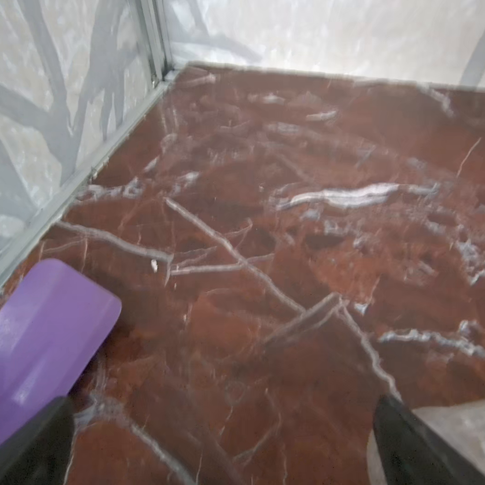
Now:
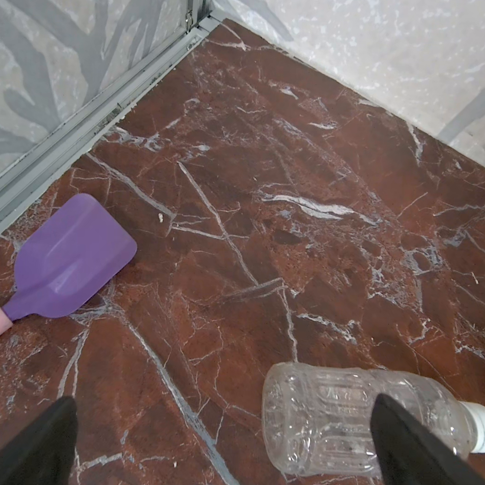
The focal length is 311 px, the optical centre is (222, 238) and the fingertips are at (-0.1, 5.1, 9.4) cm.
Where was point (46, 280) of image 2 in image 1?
[9, 391]
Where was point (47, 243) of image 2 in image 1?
[6, 337]
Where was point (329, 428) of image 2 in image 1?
out of view
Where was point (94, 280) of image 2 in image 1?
[72, 370]
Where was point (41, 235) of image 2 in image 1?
out of view
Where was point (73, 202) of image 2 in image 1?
[33, 273]
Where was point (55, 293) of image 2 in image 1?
[21, 407]
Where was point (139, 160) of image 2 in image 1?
[119, 210]
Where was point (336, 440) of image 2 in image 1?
out of view
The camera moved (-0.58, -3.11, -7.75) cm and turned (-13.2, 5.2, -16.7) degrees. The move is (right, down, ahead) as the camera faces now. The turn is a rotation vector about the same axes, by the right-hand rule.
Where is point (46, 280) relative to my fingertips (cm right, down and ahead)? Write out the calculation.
In image 1: (9, 391)
Lens distortion: small
Corrected for the turn = (9, 391) rotated by (13.2, -5.2, 16.7) degrees = (-46, 248)
Shift in x = -46 - 46 = -92 px
Pixels from centre = -46 - 222 = -268 px
Depth = (focal length × move right - pixels from centre × move ahead) / shift = (311 × (-0.58) - (-268) × (-7.75)) / (-92) = (-180.38 - 2077) / (-92) = -2257.38 / (-92) = 24.5 cm
Right of the camera ≈ -13.9 cm
Down from the camera ≈ 3.1 cm
From the fingertips = (right, down, depth) - fingertips = (-13.9, 3.1, 24.5) - (-0.1, 5.1, 9.4) = (-13.8, -2.0, 15.1) cm
Would the fingertips close on that exact spot? no
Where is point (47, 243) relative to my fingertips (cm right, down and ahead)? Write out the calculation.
In image 1: (6, 337)
Lens distortion: small
Corrected for the turn = (6, 337) rotated by (13.2, -5.2, 16.7) degrees = (-43, 195)
Shift in x = -43 - 47 = -90 px
Pixels from centre = -43 - 222 = -265 px
Depth = (focal length × move right - pixels from centre × move ahead) / shift = (311 × (-0.58) - (-265) × (-7.75)) / (-90) = (-180.38 - 2053.75) / (-90) = -2234.13 / (-90) = 24.8 cm
Right of the camera = (x - centre x) × depth / focal length = (47 - 222) × 24.8 / 311 = -14.0 cm
Down from the camera = (y - centre y) × depth / focal length = (243 - 238) × 24.8 / 311 = 0.4 cm
From the fingertips = (right, down, depth) - fingertips = (-14.0, 0.4, 24.8) - (-0.1, 5.1, 9.4) = (-13.9, -4.7, 15.4) cm
Would the fingertips close on that exact spot? no
